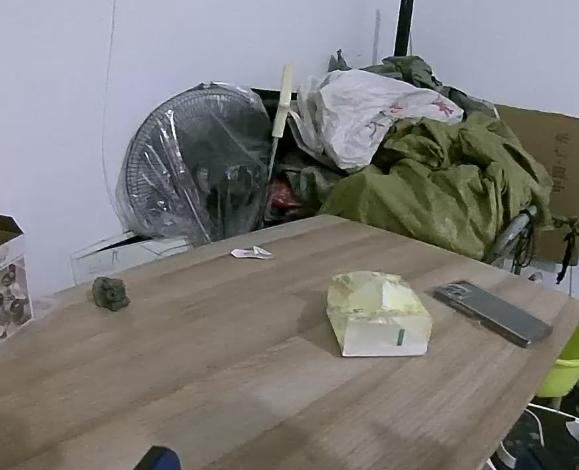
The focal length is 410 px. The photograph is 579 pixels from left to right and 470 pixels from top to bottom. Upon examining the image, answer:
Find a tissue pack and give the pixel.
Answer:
(378, 324)

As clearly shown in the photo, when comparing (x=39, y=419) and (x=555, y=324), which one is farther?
(x=555, y=324)

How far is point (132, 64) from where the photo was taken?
83.8cm

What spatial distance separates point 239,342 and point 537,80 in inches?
76.06

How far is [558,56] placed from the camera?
1533mm

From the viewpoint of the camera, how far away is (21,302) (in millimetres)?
458

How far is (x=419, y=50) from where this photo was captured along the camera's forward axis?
6.443 ft

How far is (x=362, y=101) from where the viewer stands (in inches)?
40.86

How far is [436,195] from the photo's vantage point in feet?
2.737

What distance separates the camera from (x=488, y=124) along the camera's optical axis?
4.275ft

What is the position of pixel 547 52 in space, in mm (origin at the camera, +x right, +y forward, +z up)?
(1168, 1564, 976)

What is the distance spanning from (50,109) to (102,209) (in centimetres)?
27.2

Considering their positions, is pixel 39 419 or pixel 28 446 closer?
pixel 28 446

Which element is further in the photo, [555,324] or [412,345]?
[555,324]

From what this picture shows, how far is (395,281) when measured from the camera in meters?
0.489

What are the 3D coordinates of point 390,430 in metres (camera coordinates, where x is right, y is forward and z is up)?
(0.083, 0.302, -0.160)

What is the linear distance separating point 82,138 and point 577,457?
1.313m

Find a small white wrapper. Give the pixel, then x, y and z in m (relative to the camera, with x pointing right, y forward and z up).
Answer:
[251,254], at (-0.064, 0.699, -0.032)

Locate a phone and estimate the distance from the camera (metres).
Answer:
(492,314), 0.474 metres

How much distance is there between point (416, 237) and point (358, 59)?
48.74 inches
